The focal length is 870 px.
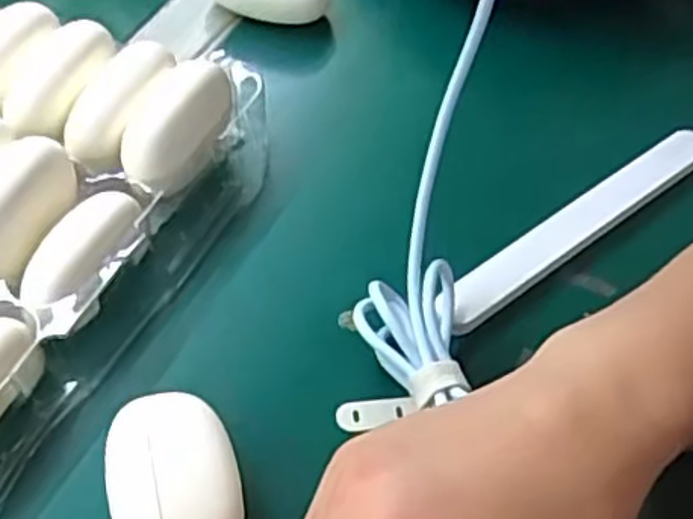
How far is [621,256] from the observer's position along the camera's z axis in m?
0.386

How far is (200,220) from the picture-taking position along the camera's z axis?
38.5 centimetres

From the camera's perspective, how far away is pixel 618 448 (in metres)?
0.227

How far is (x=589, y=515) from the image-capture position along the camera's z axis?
0.712ft

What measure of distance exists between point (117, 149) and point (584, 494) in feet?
0.815

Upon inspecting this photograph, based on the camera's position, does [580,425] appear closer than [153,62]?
Yes

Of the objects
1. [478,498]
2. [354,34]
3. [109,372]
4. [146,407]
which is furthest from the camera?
[354,34]

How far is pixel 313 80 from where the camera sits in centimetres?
47.0

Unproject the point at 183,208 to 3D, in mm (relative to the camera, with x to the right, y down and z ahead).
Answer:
(-71, -22, 388)

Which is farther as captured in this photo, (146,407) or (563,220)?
(563,220)

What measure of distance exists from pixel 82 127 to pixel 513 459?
0.243 meters

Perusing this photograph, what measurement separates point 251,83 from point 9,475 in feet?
0.655

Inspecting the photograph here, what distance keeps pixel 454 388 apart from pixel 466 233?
159mm

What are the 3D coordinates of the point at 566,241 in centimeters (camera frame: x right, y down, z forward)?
(9.5, -0.7, 38.0)

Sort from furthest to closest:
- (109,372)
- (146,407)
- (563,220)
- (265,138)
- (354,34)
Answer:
(354,34)
(265,138)
(563,220)
(109,372)
(146,407)

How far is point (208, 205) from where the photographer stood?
15.36 inches

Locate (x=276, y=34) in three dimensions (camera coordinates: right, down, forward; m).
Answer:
(-0.038, -0.118, 0.486)

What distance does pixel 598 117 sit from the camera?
18.89 inches

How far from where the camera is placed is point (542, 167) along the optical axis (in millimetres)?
469

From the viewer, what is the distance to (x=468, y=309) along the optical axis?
1.162 feet

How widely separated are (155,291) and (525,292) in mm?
156

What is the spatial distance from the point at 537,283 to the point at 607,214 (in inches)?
1.94

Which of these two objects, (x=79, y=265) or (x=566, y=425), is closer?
(x=566, y=425)
